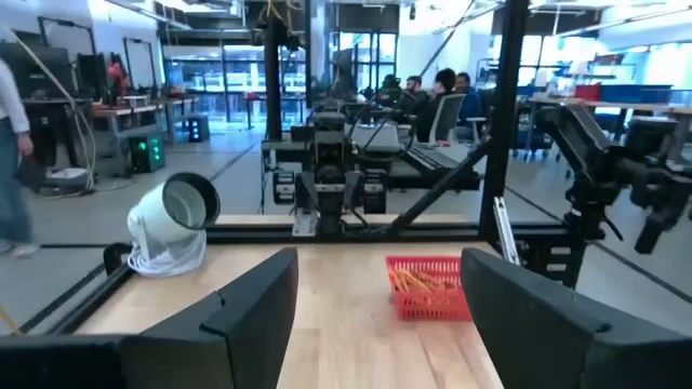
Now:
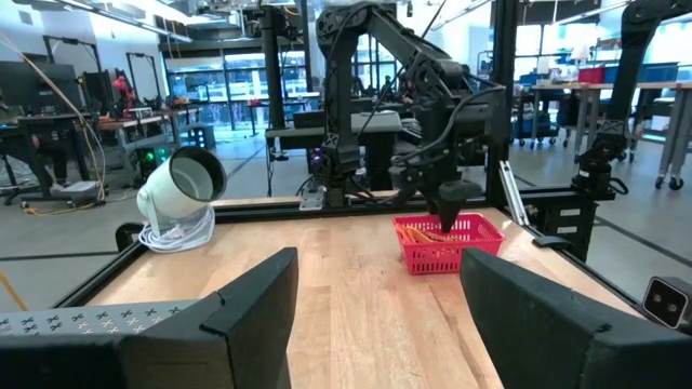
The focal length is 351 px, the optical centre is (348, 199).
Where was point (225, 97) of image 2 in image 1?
[222, 88]
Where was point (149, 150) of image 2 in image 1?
[142, 140]
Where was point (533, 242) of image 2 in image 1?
hidden
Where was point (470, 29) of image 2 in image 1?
[471, 36]
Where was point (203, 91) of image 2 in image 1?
[200, 80]
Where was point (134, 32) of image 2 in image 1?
[132, 17]
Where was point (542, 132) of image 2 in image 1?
[536, 144]
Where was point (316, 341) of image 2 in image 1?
out of view
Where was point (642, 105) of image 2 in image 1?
[634, 125]
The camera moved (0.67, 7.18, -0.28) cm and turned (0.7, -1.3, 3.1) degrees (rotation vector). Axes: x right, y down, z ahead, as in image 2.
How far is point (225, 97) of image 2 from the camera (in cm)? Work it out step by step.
Match in image 1: (222, 88)
Lens distortion: small
Corrected for the turn = (222, 88) rotated by (-0.7, 1.3, -3.1) degrees = (226, 100)
Disparity in y = 100 − 97 = 3 px, too small to triangulate
Estimated depth ≈ 495.1 cm
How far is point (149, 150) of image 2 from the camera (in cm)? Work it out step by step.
Match in image 1: (142, 140)
Lens distortion: small
Corrected for the turn = (142, 140) rotated by (-0.7, 1.3, -3.1) degrees = (150, 156)
Disparity in y = 156 − 150 = 6 px, too small to triangulate
Estimated depth ≈ 478.6 cm
